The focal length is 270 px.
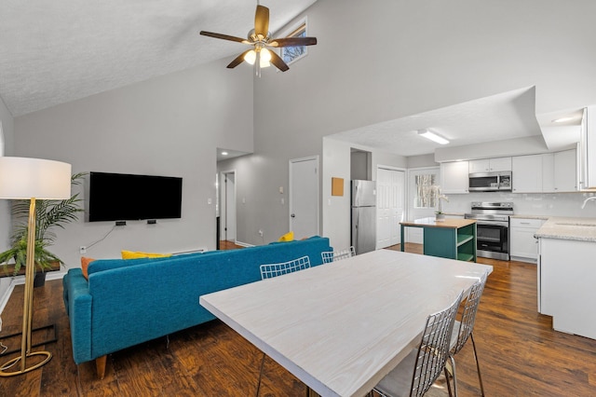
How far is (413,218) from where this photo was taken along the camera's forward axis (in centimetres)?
714

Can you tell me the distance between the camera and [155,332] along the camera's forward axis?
204 cm

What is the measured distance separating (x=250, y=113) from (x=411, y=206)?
4689 millimetres

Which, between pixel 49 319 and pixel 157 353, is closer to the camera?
pixel 157 353

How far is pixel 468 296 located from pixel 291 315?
0.89 m

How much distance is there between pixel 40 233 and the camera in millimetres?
3703

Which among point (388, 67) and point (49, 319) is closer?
point (49, 319)

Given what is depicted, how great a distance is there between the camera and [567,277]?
2469mm

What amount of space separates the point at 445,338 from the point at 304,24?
579cm

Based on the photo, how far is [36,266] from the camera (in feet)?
8.39

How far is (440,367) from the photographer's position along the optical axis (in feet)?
3.82

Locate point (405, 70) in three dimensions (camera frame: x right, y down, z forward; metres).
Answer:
(1.49, -1.78, 3.80)

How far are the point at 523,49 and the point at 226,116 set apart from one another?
497cm

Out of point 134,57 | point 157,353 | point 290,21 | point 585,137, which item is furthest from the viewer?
point 290,21

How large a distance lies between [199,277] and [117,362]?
0.80m

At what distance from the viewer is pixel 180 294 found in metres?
2.13

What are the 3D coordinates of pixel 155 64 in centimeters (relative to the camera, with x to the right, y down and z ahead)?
(-219, -206, 423)

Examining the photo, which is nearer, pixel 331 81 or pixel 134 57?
pixel 134 57

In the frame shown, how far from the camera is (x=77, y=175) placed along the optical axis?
4078mm

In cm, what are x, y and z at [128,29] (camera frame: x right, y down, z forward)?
(-173, -172, 279)

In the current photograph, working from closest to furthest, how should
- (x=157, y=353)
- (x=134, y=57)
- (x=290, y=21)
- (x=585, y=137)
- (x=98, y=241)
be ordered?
(x=157, y=353) → (x=585, y=137) → (x=134, y=57) → (x=98, y=241) → (x=290, y=21)

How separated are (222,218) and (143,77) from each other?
4.05 metres

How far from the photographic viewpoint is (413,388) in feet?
3.47
